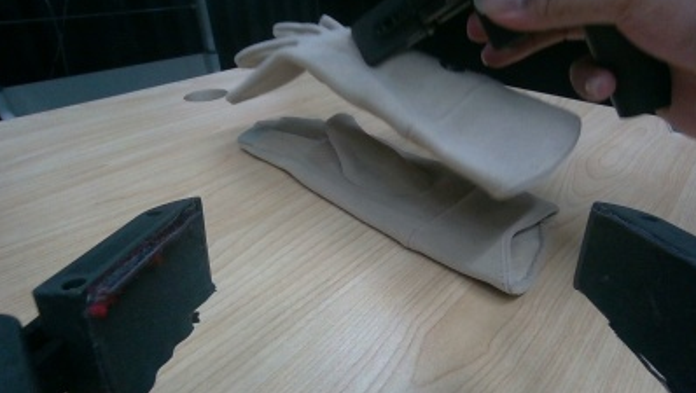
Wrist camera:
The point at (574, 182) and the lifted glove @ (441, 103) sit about 5.1 in from each other.
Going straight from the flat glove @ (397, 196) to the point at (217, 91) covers 12.2 in.
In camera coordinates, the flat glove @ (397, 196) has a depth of 9.6 in.
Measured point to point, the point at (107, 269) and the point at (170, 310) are 0.7 in apart.
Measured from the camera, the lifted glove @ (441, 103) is 7.6 in away.
